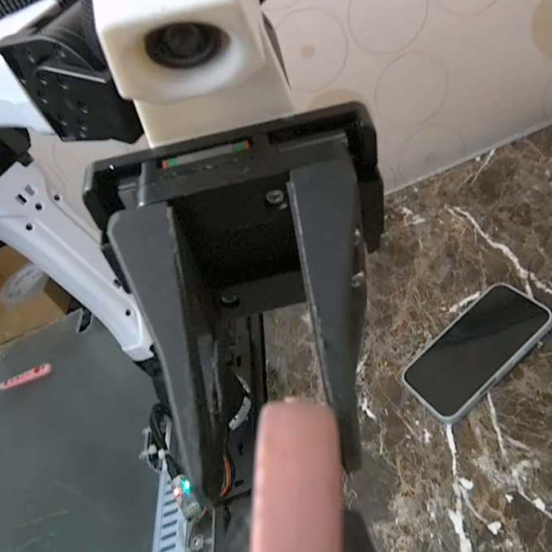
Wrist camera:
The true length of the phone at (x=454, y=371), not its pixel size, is 153 mm.
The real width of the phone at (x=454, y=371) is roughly 70 mm.
